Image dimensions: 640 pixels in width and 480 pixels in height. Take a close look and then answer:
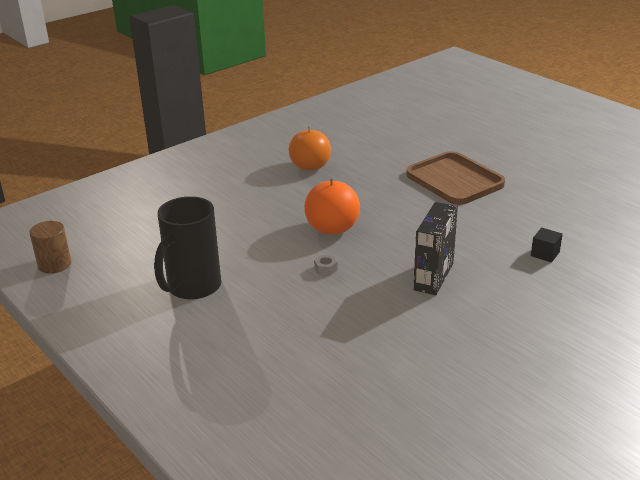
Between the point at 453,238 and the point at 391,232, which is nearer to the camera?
the point at 453,238

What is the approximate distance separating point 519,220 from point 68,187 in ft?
2.16

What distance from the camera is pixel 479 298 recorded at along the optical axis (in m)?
1.02

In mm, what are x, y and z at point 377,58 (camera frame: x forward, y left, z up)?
(3355, -225, 711)

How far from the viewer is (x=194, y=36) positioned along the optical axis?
235.9 cm

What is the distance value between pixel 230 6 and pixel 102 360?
246.2 cm

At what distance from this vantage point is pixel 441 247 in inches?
39.49

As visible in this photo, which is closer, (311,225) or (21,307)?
(21,307)

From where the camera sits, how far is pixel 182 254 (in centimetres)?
100.1

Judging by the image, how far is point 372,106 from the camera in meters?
1.50

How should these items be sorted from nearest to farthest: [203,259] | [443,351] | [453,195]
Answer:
[443,351] < [203,259] < [453,195]

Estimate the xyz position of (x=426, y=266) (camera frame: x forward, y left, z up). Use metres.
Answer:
(1.015, -0.126, -0.031)

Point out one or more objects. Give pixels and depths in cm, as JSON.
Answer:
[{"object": "block", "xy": [546, 244], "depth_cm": 107.7}, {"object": "cylinder", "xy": [50, 246], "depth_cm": 106.7}]

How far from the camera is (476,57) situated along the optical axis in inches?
66.39

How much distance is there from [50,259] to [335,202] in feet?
1.21

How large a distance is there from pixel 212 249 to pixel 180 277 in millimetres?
51

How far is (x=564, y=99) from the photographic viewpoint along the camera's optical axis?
4.947 ft

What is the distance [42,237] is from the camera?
1060 mm
